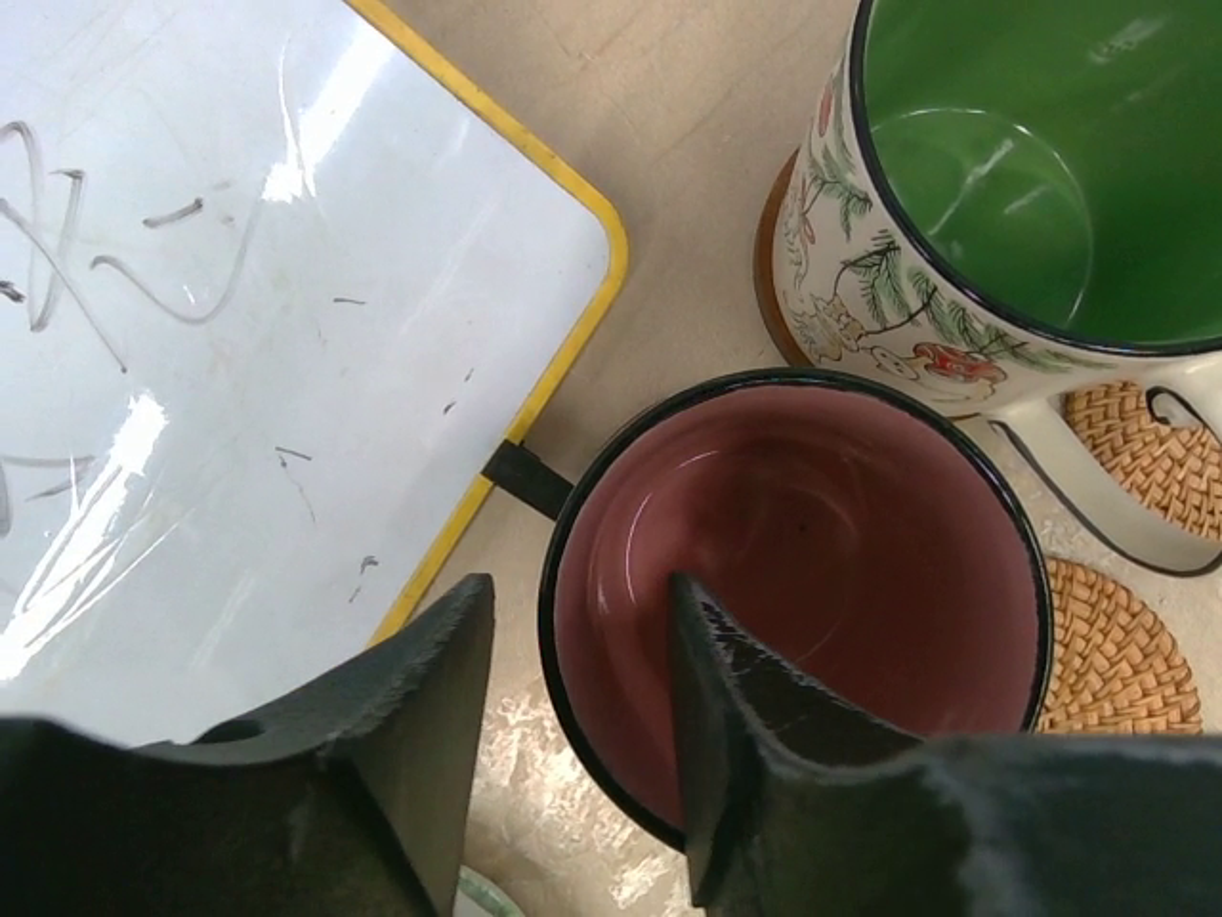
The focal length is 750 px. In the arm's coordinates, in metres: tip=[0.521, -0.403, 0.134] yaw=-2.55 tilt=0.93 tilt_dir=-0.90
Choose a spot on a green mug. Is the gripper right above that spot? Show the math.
Green mug: at (1033, 172)
Spot straight below the gripper: (579, 589)
Error right in the image ≈ 0.129 m
Error up in the image ≈ 0.123 m
Image right, in the arm's axes = (cos(yaw), sin(yaw)) = (cos(-2.55), sin(-2.55)) = (-0.830, -0.558)
Image up, in the arm's axes = (-sin(yaw), cos(yaw)) = (0.558, -0.830)
Move = error right × image right + error up × image up = 0.129 × (-0.830, -0.558) + 0.123 × (0.558, -0.830) = (-0.038, -0.174) m
New position = tip + move = (0.521, -0.403) + (-0.038, -0.174) = (0.483, -0.577) m
Distance to move = √((-0.038)² + (-0.174)²) = 0.178 m
Lined up (within 0.02 m)? 0.178 ≥ 0.02, so no
